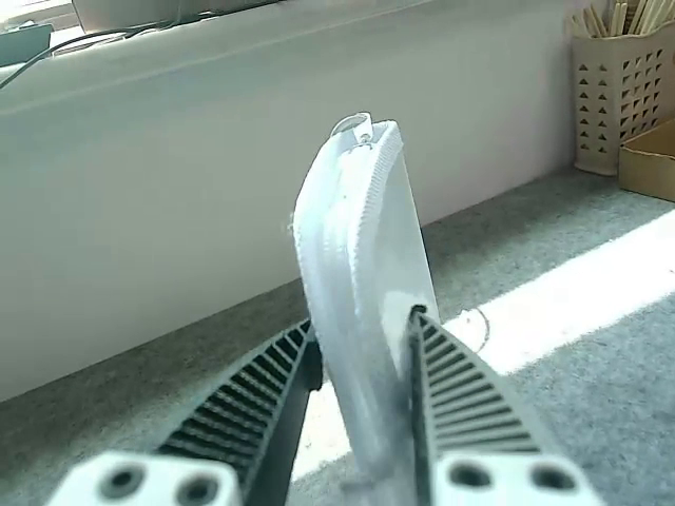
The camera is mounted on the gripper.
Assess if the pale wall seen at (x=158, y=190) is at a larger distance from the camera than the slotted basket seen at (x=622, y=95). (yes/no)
No
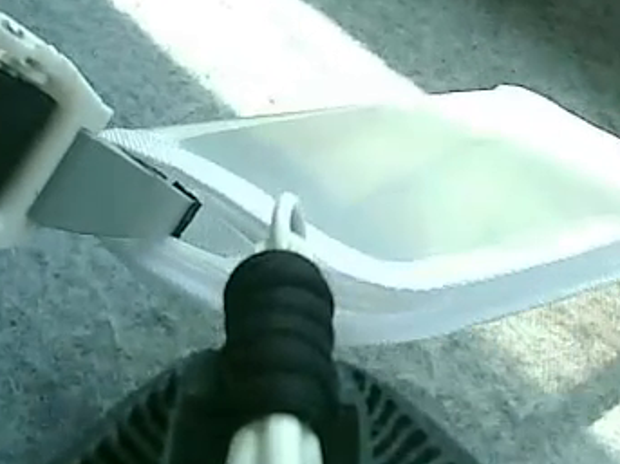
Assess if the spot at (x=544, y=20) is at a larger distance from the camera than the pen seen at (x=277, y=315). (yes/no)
Yes
